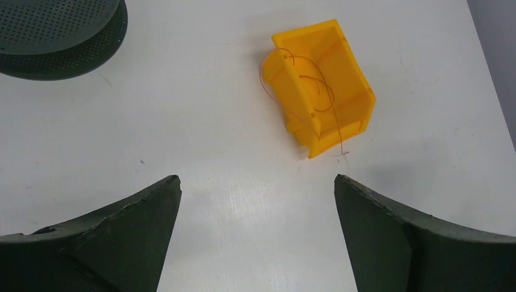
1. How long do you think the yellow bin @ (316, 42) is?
About 18.7 centimeters.
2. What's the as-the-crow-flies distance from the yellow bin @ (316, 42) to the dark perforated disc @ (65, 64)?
About 36.3 centimeters.
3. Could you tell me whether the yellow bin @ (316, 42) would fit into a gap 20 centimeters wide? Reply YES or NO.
YES.
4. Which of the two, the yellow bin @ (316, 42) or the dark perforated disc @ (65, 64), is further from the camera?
The yellow bin.
